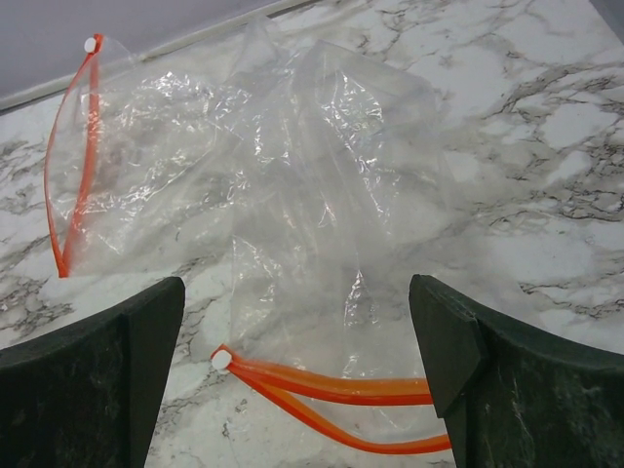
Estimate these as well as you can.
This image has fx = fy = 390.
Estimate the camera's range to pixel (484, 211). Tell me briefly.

30.8 centimetres or so.

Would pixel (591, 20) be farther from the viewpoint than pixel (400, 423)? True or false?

True

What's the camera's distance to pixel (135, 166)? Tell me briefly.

I'd say 43.0 centimetres.

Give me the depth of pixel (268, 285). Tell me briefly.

About 32.9 centimetres.

